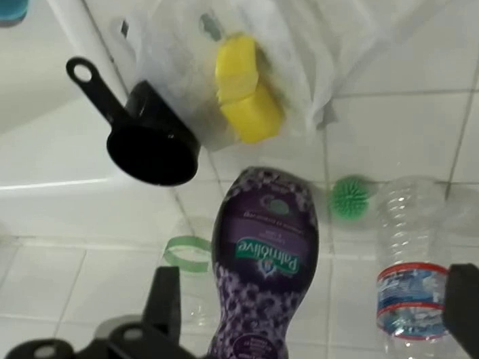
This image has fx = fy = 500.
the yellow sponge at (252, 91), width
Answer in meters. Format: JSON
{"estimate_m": 0.039}
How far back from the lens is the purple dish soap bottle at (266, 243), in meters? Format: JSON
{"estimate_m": 0.442}
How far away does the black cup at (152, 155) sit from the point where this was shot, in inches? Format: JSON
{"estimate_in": 16.5}
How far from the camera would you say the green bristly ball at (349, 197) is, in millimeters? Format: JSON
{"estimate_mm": 463}
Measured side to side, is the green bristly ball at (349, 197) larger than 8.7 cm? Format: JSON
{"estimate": false}
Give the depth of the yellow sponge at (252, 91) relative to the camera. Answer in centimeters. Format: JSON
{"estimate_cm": 36.7}
